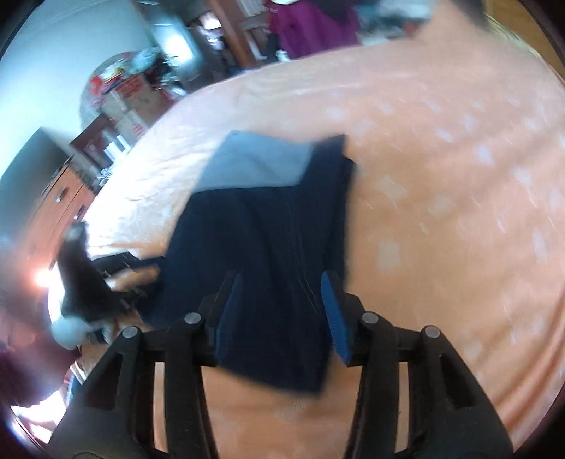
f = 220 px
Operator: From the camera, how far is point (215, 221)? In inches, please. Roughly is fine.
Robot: 11 in from the camera.
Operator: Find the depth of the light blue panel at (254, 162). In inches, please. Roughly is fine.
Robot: It's about 13 in away.
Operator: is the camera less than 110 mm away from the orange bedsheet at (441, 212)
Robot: Nope
